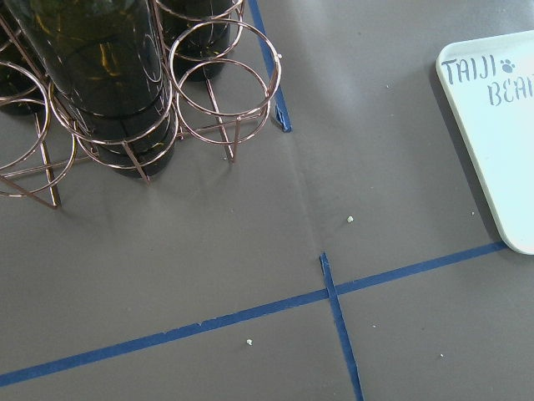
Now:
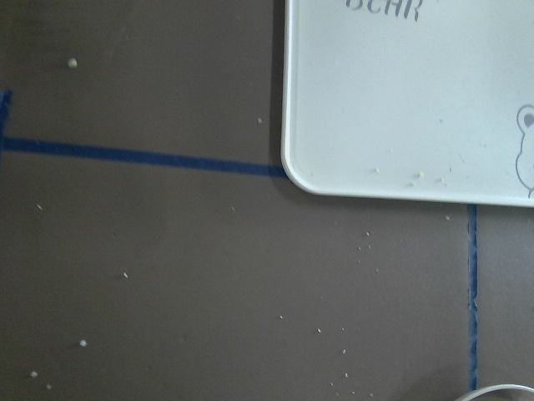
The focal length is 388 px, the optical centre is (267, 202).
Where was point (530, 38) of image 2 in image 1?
out of view
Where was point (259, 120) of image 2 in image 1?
[472, 213]
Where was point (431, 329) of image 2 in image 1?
out of view
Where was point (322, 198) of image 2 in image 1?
[533, 253]
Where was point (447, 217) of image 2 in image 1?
out of view
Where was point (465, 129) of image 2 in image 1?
out of view
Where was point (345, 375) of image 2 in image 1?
out of view
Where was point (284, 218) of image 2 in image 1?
[515, 277]
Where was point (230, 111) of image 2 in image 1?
[453, 213]
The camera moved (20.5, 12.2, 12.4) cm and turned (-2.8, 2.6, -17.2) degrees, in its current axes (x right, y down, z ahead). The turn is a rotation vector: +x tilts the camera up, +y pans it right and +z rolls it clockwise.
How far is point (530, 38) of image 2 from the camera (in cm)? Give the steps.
Same point in image 1: out of view, so can't triangulate
Depth by eye ~ 40.8 cm
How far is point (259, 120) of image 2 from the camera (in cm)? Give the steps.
Same point in image 1: (472, 213)
Lens distortion: small
Without the rotation = (472, 213) rotated by (2.8, -2.6, 17.2) degrees = (440, 250)
Parallax in x = 440 - 259 = 181 px
Pixels from centre = 440 - 267 = 173 px
Depth = (focal length * move right - pixels from centre * move ahead) / parallax = (388 * 20.5 - 173 * 12.4) / 181 = (7954 - 2145.2) / 181 = 5808.8 / 181 = 32.1 cm
